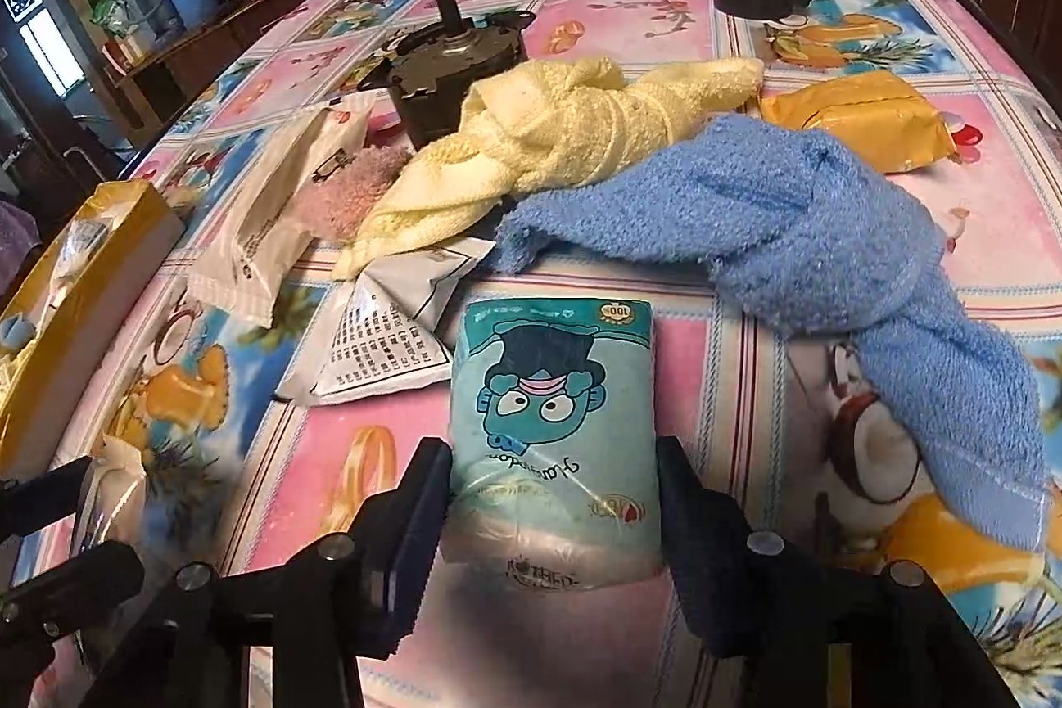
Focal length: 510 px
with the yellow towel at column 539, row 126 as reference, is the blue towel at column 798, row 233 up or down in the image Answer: Down
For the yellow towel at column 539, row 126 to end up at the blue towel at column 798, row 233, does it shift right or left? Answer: Right
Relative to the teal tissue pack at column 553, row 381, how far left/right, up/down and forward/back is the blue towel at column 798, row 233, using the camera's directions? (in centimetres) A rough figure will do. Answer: Right 6 centimeters; up 4 centimeters; back 1 centimeter
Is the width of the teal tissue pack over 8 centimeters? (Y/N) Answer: N
